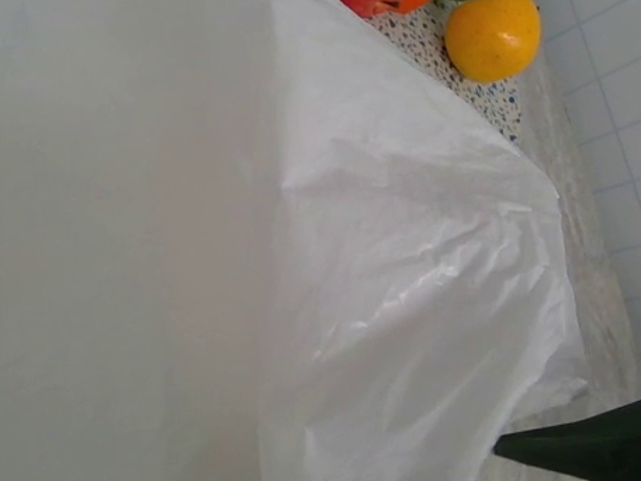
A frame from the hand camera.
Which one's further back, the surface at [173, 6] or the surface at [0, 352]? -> The surface at [173, 6], by depth.
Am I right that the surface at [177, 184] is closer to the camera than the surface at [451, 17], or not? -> Yes
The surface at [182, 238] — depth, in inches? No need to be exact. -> 11 inches, roughly.
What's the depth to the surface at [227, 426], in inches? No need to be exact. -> The surface at [227, 426] sits about 11 inches away.
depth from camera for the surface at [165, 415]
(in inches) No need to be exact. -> About 10 inches from the camera.
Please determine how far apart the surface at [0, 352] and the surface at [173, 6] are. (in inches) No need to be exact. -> My estimate is 8 inches.
